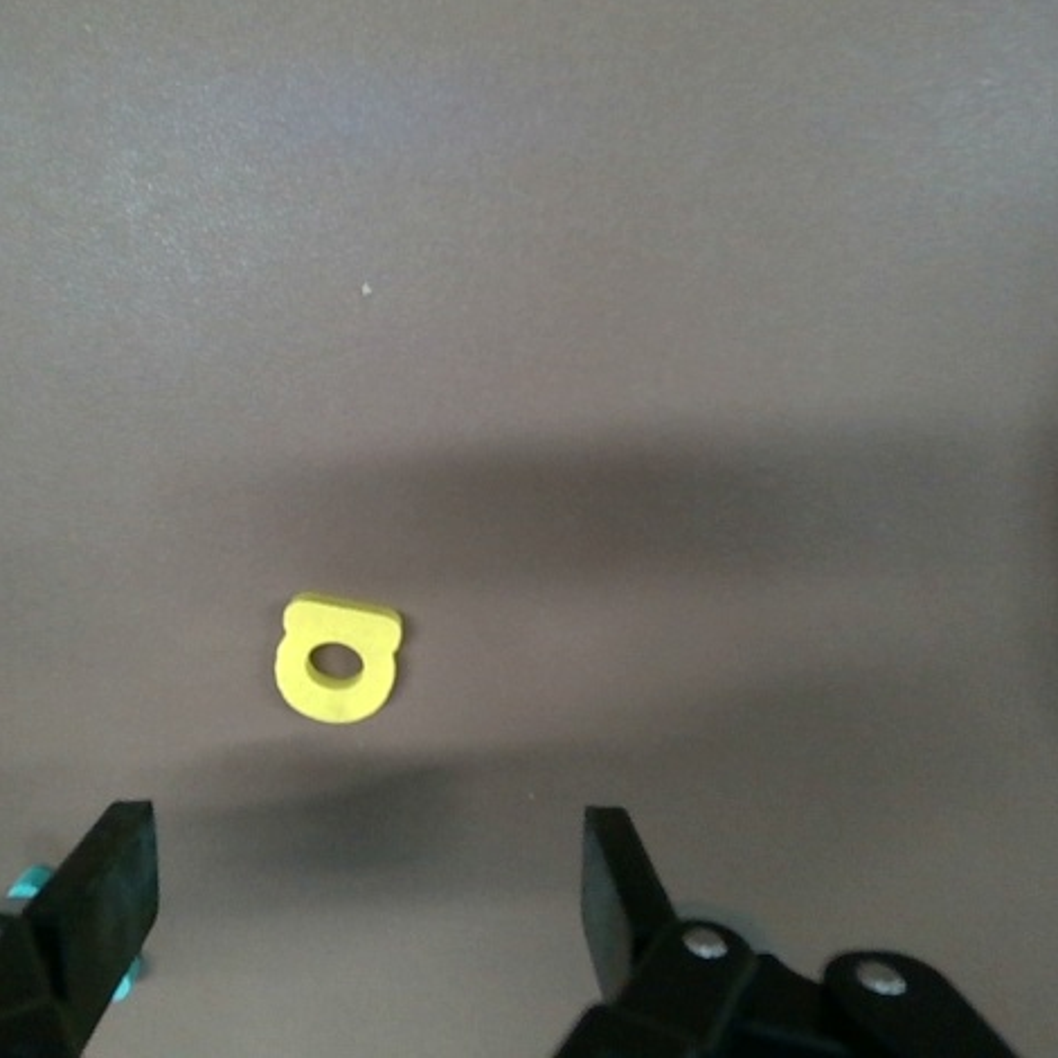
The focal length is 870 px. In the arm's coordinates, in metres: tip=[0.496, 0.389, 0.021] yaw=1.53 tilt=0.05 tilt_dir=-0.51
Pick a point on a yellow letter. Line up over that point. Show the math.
Yellow letter: at (338, 658)
Spot straight below the gripper: (386, 772)
Offset right in the image ≈ -0.010 m
Offset up in the image ≈ 0.027 m
Image right, in the arm's axes = (cos(yaw), sin(yaw)) = (cos(1.53), sin(1.53)) = (0.041, 0.999)
Image up, in the arm's axes = (-sin(yaw), cos(yaw)) = (-0.999, 0.041)
Move = offset right × image right + offset up × image up = -0.010 × (0.041, 0.999) + 0.027 × (-0.999, 0.041) = (-0.027, -0.009) m
Goal = tip + move = (0.496, 0.389) + (-0.027, -0.009) = (0.469, 0.380) m
Distance to move = √((-0.027)² + (-0.009)²) = 0.028 m
Lined up to begin with (within 0.02 m)? 0.028 ≥ 0.02, so no
